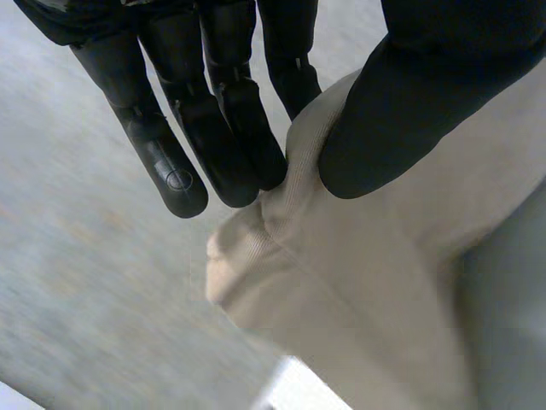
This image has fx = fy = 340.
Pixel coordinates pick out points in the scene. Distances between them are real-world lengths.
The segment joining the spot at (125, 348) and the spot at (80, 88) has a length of 48.0 cm.
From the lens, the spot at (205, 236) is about 61.7 cm away.
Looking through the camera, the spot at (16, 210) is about 58.5 cm away.
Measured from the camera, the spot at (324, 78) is 66.7 cm away.
